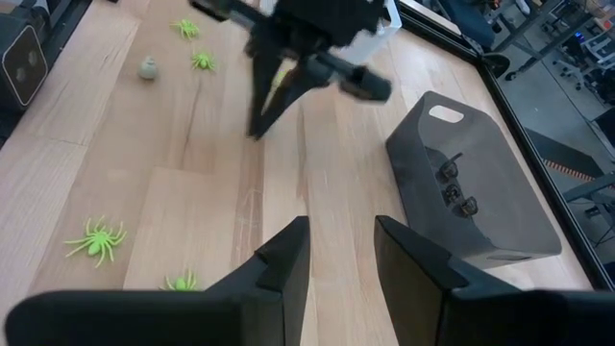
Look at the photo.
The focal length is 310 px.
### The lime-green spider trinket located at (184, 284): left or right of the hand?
left

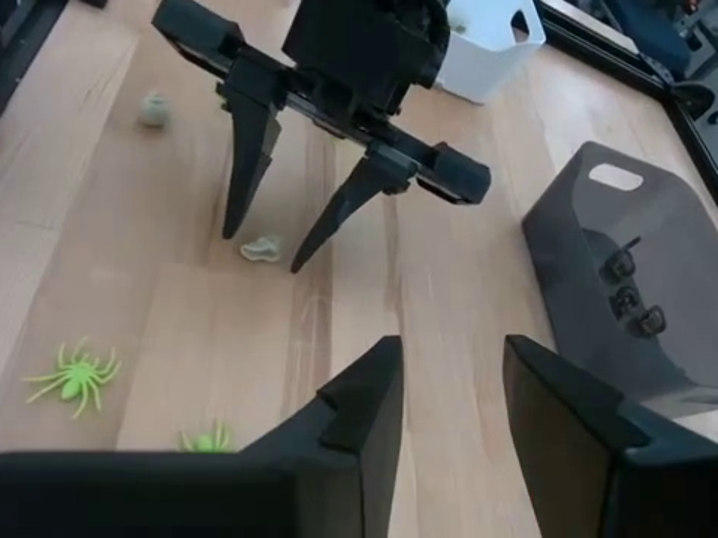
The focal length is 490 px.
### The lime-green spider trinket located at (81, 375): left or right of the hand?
left

